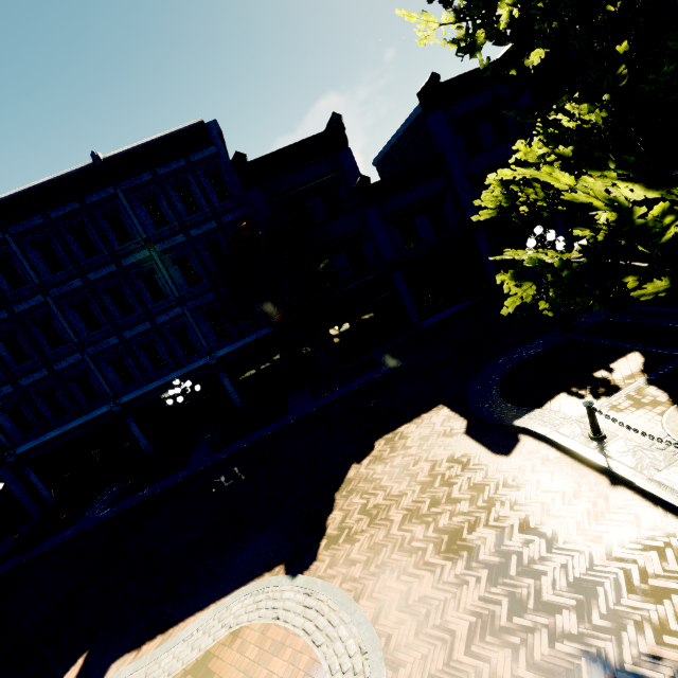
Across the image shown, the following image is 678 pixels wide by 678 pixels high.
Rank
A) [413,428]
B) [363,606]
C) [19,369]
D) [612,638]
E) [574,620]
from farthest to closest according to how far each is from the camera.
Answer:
[19,369] > [413,428] > [363,606] > [574,620] > [612,638]

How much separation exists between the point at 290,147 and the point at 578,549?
17173mm

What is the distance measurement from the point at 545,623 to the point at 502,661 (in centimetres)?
77

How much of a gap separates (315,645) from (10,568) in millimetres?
15005

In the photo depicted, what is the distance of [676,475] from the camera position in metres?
5.54

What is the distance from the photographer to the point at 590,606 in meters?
4.58

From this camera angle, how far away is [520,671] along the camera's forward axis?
14.0 ft

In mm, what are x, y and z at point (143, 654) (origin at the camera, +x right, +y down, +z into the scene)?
(-4029, 6497, 6988)

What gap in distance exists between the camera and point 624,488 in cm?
586

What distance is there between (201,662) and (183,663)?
0.37m

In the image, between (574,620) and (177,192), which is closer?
(574,620)

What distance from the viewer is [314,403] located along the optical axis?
1551 cm

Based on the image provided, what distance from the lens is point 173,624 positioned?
7.37 meters

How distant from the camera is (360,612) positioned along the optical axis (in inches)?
228

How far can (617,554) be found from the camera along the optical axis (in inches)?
197

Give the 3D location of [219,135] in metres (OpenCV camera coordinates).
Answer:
(-5.81, -9.94, 16.53)

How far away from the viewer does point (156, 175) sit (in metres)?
15.6

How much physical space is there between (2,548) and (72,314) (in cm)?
1115

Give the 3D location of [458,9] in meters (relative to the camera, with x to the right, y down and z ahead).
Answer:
(1.85, -5.12, 5.26)

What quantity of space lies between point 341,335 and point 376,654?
13967mm

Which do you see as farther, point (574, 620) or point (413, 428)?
point (413, 428)

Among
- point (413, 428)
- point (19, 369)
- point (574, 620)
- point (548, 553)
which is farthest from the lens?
point (19, 369)

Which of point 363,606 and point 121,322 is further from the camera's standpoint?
point 121,322
